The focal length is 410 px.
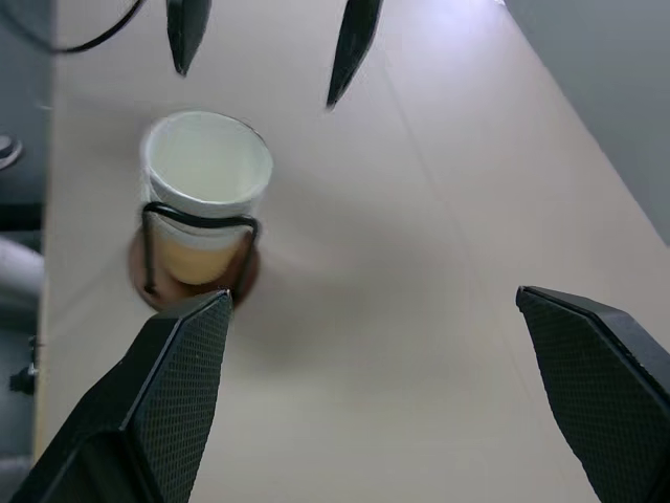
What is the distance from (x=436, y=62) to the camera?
64.2cm

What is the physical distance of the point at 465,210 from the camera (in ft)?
1.636

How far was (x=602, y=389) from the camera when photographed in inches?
2.81

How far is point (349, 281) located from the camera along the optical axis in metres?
0.390

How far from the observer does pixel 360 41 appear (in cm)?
18.7

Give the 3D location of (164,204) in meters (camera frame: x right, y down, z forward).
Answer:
(-0.089, -0.026, 0.223)

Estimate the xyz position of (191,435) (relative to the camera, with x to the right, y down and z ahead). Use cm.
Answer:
(-2.5, 3.3, 7.5)

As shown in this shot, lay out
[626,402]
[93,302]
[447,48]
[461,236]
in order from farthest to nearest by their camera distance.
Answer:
[447,48] → [461,236] → [93,302] → [626,402]

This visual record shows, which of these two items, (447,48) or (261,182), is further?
(447,48)

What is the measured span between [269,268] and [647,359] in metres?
0.316

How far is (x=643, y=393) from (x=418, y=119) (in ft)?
1.735

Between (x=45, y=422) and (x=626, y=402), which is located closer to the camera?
(x=626, y=402)

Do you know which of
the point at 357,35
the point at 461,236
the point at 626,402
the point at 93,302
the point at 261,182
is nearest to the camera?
the point at 626,402

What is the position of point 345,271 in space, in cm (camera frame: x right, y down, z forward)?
(1.5, 1.9, 39.3)

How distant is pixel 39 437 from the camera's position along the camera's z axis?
25.7 cm

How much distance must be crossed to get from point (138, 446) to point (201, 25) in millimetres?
210

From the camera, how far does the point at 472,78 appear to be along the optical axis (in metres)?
0.659

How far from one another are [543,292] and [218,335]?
75 millimetres

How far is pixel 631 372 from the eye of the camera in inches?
2.54

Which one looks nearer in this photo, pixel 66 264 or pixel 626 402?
pixel 626 402

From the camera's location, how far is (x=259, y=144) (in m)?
0.255

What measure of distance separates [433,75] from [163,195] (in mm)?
521

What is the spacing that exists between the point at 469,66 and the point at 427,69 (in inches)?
4.10
